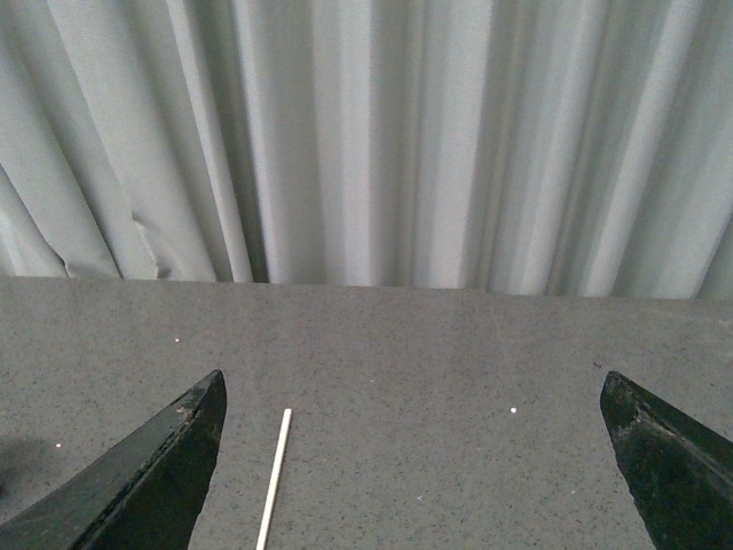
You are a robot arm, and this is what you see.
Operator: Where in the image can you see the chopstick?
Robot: [275, 477]
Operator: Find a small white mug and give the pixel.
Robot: not found
